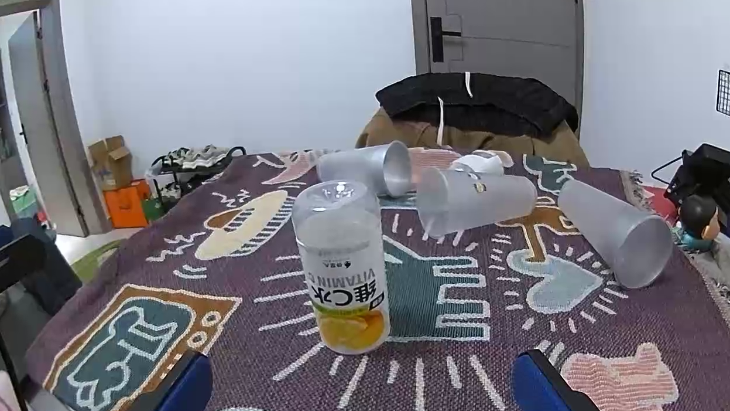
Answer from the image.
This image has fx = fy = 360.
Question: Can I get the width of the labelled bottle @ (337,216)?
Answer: ~5.7 centimeters.

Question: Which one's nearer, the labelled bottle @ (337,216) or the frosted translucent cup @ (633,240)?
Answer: The labelled bottle.

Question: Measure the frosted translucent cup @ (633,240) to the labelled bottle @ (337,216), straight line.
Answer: ~29.7 centimeters.

